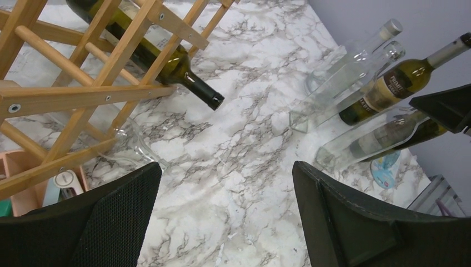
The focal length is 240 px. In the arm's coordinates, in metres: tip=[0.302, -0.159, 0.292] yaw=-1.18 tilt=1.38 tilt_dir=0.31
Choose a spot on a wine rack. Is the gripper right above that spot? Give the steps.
Wine rack: at (25, 101)
Where the gripper would land: (163, 226)
Offset right in the image ≈ -0.131 m
Offset up in the image ≈ 0.045 m
Image right, in the arm's axes = (cos(yaw), sin(yaw)) = (cos(-1.18), sin(-1.18)) = (0.381, -0.925)
Image up, in the arm's axes = (-sin(yaw), cos(yaw)) = (0.925, 0.381)
Move = offset right × image right + offset up × image up = -0.131 × (0.381, -0.925) + 0.045 × (0.925, 0.381) = (-0.008, 0.138) m
Target = tip + move = (0.302, -0.159) + (-0.008, 0.138) = (0.294, -0.021) m
Length of the move = √((-0.008)² + 0.138²) = 0.138 m
Lined up (within 0.02 m)? 0.138 ≥ 0.02, so no
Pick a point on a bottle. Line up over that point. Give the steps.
Bottle: at (175, 73)
Where the gripper would land: (163, 226)
Offset right in the image ≈ -0.024 m (measured parallel to the ground, though from here the point appears right of the landing spot)
Offset up in the image ≈ 0.223 m
Image right, in the arm's axes = (cos(yaw), sin(yaw)) = (cos(-1.18), sin(-1.18)) = (0.381, -0.925)
Image up, in the arm's axes = (-sin(yaw), cos(yaw)) = (0.925, 0.381)
Move = offset right × image right + offset up × image up = -0.024 × (0.381, -0.925) + 0.223 × (0.925, 0.381) = (0.197, 0.107) m
Target = tip + move = (0.302, -0.159) + (0.197, 0.107) = (0.499, -0.052) m
Length of the move = √(0.197² + 0.107²) = 0.224 m
Lined up before moving (within 0.02 m)? 0.224 ≥ 0.02, so no
